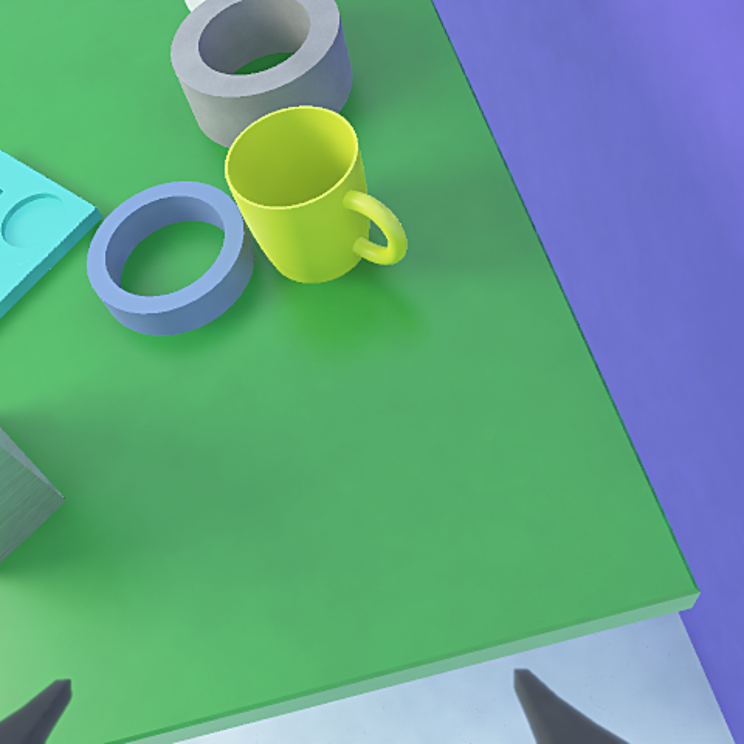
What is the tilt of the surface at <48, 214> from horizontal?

Around 0°.

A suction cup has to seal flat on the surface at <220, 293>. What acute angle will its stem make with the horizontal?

Around 1°.

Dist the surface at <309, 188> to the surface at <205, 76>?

Around 0.10m.

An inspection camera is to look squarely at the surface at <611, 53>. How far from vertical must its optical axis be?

Around 90°.

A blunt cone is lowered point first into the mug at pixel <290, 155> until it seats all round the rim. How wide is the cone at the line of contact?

Around 0.07m.

